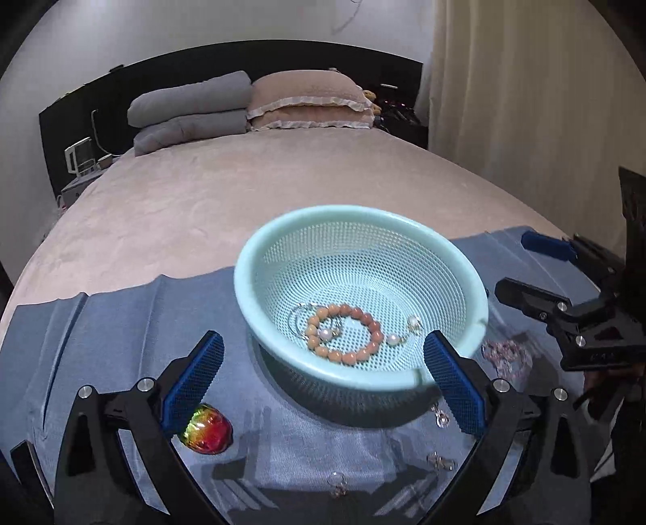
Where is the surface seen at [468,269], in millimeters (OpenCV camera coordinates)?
(135, 6, 202)

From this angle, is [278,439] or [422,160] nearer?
[278,439]

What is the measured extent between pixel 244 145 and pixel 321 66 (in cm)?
98.7

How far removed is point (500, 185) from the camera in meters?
1.073

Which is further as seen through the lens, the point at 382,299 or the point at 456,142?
the point at 456,142

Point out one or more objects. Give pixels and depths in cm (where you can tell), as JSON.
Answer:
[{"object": "blue cloth", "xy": [121, 335], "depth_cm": 19.7}, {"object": "iridescent red-green ornament", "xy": [206, 430], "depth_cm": 13.5}, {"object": "pink bead necklace", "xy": [505, 355]}, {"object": "mint perforated basket", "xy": [283, 242], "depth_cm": 23.9}, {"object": "orange bead bracelet", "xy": [347, 315]}]

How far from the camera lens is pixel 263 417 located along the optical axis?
16.6 centimetres

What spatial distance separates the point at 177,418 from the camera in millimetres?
61

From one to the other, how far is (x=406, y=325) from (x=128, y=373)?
0.283 meters

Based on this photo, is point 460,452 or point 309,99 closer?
point 460,452

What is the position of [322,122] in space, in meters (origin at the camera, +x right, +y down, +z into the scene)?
(0.000, -0.741, 1.174)

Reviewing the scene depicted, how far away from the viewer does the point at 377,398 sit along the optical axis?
0.603 feet

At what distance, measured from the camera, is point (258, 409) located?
17.1 centimetres

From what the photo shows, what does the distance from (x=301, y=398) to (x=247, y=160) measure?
0.649 meters

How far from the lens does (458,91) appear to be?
109.0 cm

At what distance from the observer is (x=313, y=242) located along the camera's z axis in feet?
0.879

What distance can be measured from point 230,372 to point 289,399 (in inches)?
2.22

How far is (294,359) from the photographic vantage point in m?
0.125
